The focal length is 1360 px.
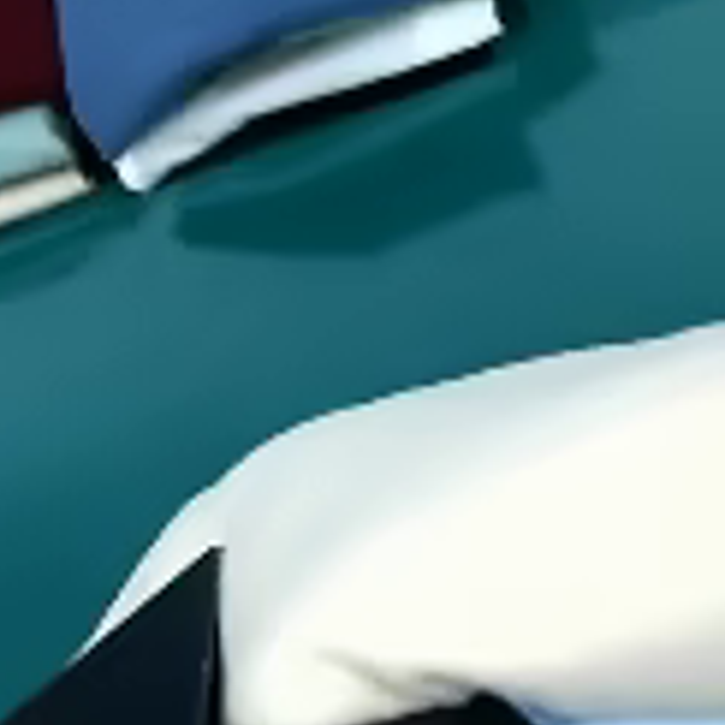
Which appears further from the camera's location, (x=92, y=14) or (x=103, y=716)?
(x=92, y=14)

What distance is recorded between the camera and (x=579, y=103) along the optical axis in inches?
22.30

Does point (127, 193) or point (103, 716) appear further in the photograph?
point (127, 193)

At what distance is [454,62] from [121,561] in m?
0.252

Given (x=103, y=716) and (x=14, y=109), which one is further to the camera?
(x=14, y=109)

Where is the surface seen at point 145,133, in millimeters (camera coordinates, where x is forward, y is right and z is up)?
(572, -92, 97)

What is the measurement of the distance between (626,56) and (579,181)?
6.0cm

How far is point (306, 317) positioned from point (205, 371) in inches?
1.85

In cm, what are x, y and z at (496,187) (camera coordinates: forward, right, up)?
(56.0, 5.3, 7.1)

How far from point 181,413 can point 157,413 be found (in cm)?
1.1

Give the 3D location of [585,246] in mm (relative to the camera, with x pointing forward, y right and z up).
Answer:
(540, 85, 45)

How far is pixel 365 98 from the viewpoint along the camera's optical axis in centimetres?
59.3

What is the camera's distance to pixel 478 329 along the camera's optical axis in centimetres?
53.6

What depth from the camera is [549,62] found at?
57.8 centimetres

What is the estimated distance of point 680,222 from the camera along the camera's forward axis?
0.535 m

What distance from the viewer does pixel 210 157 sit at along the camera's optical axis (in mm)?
600

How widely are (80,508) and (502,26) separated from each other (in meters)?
0.269

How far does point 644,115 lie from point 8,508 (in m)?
0.301

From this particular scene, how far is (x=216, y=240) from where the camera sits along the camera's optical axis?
58.2 centimetres

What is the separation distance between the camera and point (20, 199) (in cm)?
60.5

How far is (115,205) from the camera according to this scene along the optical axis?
1.974ft
